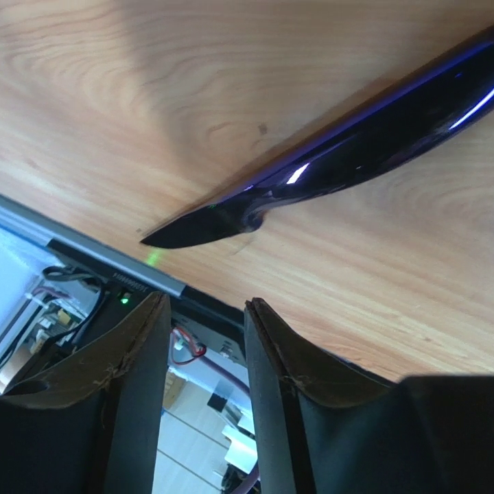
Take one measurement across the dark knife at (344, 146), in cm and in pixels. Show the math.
Real size ≈ 1.6 cm
Endpoints: (331, 125), (365, 180)
Size in the image = √((365 − 331)² + (180 − 125)²) = 65 px
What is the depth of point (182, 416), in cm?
385.7
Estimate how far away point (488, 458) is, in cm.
3.0
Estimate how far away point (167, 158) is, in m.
0.166
